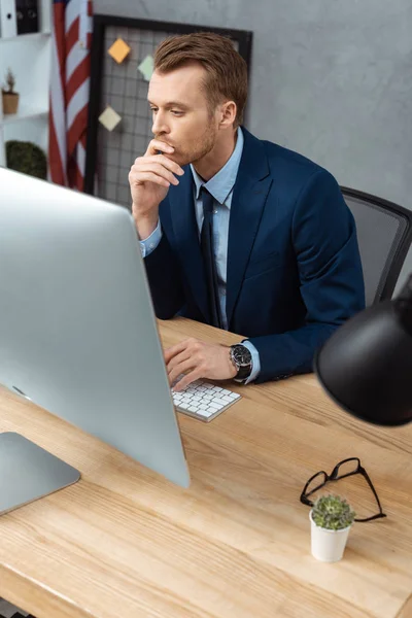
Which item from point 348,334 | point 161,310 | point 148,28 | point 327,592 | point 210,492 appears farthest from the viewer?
point 148,28

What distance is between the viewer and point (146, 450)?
1.14 meters

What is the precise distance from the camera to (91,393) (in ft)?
3.76

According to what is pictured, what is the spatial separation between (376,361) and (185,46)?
1261 millimetres

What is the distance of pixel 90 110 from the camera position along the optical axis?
13.4ft

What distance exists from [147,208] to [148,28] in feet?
7.40

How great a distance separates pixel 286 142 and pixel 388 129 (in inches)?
18.0

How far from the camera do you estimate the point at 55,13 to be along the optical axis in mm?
3979

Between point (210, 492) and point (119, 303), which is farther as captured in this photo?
point (210, 492)

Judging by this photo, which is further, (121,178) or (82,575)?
(121,178)

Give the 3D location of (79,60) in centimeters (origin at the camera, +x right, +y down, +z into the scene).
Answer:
(-60, -118, 403)

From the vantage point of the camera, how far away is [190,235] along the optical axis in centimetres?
192

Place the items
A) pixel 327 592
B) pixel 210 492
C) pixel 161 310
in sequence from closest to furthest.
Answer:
pixel 327 592 → pixel 210 492 → pixel 161 310

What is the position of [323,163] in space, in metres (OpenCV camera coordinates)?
(0.50, -0.61, 3.57)

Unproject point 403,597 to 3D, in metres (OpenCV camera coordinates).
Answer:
(0.25, 0.36, 1.06)

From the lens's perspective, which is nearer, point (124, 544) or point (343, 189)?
point (124, 544)

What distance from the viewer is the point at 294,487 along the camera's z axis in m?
1.27

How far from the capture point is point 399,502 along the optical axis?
4.09 feet

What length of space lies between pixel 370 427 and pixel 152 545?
0.48 metres

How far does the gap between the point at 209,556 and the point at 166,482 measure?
0.62 ft

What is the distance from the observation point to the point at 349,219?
1853 mm

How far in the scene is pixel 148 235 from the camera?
1861mm

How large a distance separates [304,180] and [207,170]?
0.76 feet
